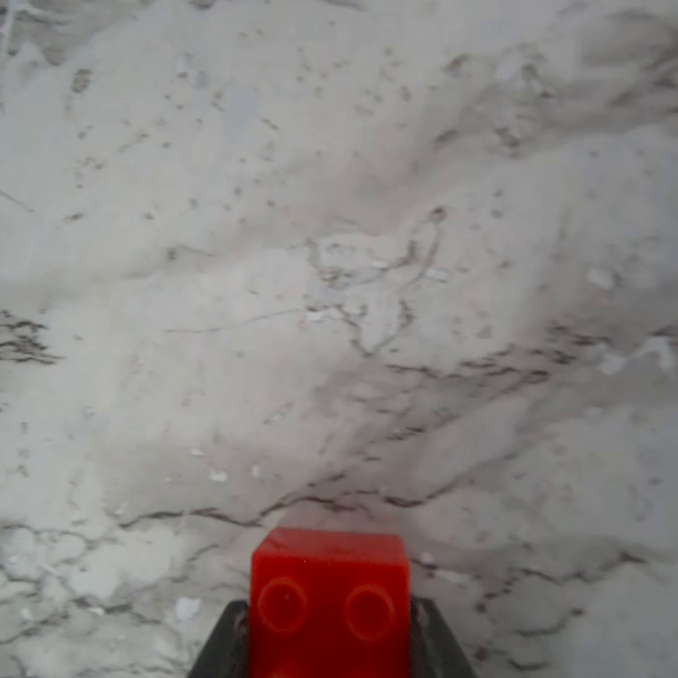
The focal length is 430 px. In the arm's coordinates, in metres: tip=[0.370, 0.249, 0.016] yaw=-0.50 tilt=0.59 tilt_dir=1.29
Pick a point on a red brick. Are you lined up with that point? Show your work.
Red brick: pixel (330, 633)
Going straight down, the gripper lands at: (320, 629)
Gap right in the image ≈ 0.004 m
Gap up in the image ≈ 0.005 m
Image right, in the arm's axes = (cos(yaw), sin(yaw)) = (cos(-0.50), sin(-0.50)) = (0.878, -0.479)
Image up, in the arm's axes = (-sin(yaw), cos(yaw)) = (0.479, 0.878)
Move = gap right × image right + gap up × image up = 0.004 × (0.878, -0.479) + 0.005 × (0.479, 0.878) = (0.006, 0.002) m
Goal = tip + move = (0.370, 0.249) + (0.006, 0.002) = (0.376, 0.251) m
Distance to move = √(0.006² + 0.002²) = 0.006 m
Lined up (within 0.02 m)? 0.006 < 0.02, so yes
